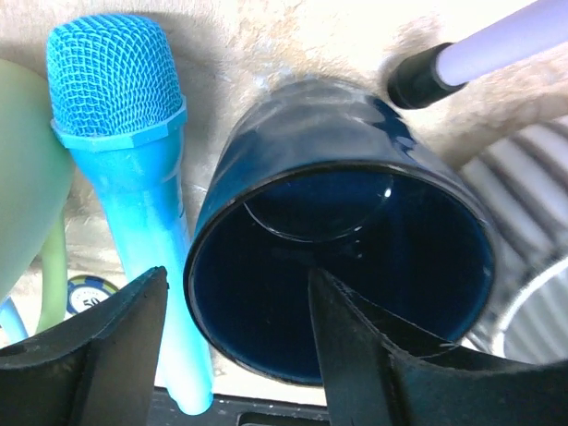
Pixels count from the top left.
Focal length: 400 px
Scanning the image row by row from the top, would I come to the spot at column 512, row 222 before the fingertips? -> Yes
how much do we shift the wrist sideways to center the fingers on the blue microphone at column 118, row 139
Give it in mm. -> Left 38 millimeters
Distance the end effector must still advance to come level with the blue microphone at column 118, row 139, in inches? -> 1.2 inches
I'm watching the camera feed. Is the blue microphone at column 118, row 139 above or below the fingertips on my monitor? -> Above
